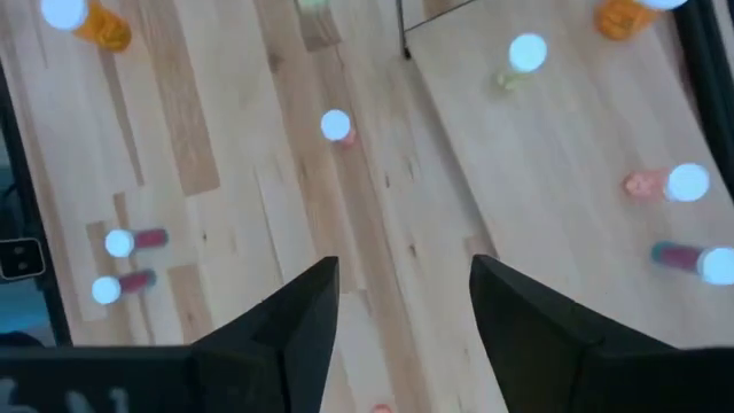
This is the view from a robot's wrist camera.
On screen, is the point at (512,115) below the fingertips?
No
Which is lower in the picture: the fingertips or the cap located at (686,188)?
The fingertips
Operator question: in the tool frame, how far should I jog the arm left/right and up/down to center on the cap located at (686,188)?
21.3 cm right, then 2.3 cm down
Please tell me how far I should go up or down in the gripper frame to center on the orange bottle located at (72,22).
9.9 cm up
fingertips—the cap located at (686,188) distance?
26.4 cm
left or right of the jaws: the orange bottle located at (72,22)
Left
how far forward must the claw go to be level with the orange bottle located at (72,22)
30.5 cm
